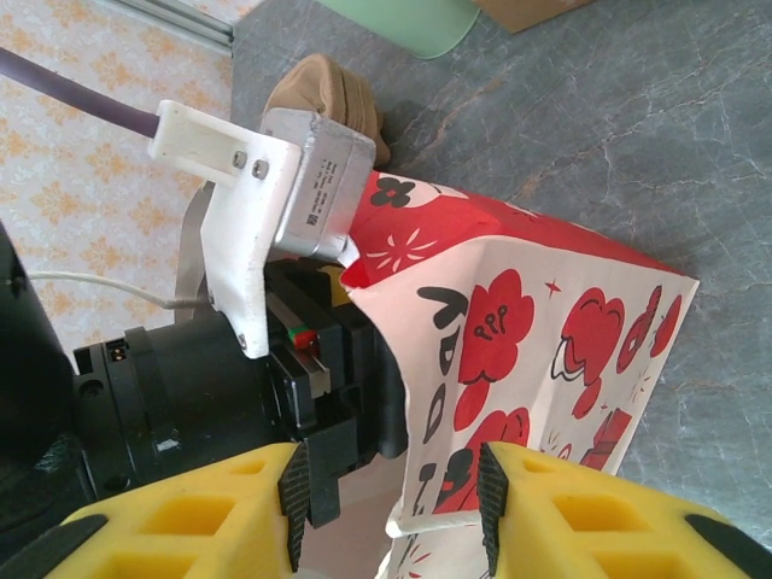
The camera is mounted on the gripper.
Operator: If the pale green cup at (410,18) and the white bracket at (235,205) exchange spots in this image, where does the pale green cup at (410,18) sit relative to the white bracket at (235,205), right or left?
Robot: left
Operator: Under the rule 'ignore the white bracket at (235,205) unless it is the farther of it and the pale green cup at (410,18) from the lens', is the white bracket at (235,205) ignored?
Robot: yes
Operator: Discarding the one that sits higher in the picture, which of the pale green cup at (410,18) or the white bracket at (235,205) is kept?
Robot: the white bracket
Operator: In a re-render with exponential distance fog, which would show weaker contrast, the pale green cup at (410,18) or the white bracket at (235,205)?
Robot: the pale green cup
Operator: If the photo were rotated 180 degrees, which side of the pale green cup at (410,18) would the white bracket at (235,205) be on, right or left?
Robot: right
